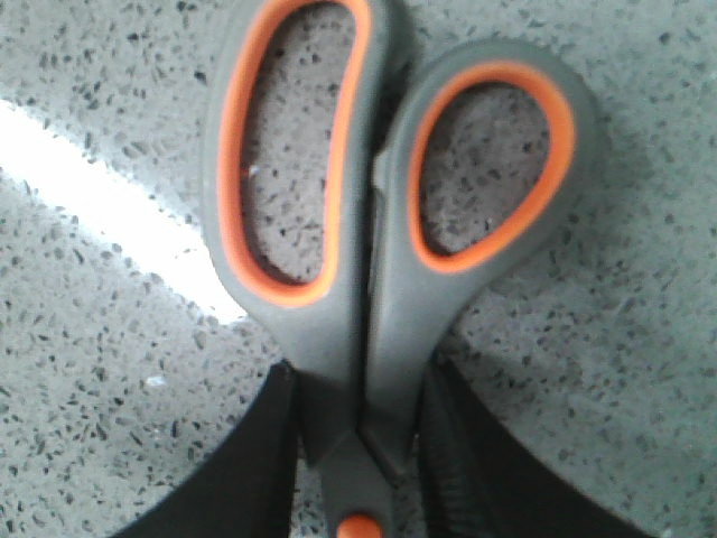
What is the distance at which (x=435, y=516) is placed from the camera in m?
0.097

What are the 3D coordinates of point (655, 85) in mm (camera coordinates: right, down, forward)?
(64, -38, 122)

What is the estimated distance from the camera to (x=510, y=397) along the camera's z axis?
0.421ft

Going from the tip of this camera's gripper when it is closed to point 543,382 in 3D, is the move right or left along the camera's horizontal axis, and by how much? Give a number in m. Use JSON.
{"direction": "right", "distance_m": 0.041}

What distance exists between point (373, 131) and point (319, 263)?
0.031 meters

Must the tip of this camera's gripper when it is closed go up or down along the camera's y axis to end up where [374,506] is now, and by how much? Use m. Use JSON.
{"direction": "down", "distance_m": 0.021}

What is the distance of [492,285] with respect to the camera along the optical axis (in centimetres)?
12.4

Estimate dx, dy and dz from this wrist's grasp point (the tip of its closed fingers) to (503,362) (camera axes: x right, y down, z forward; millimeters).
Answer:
(32, -7, 10)

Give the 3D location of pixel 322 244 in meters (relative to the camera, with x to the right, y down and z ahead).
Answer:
(-0.009, -0.003, 0.122)

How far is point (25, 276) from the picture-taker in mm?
121

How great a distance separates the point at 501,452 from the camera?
0.079m

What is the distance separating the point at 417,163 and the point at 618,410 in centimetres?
7.6

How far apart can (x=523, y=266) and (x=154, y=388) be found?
8.8 centimetres

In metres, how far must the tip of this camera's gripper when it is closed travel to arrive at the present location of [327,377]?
0.012

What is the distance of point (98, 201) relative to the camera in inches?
4.72

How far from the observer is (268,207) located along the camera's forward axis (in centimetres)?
12.1

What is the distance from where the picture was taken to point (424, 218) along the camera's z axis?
4.74 inches

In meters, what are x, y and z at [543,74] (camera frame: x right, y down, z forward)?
(0.037, -0.037, 0.111)

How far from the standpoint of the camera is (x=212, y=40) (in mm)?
117

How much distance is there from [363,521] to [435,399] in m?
0.038

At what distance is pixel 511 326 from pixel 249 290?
6.0 cm

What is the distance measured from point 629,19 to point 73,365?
144 millimetres
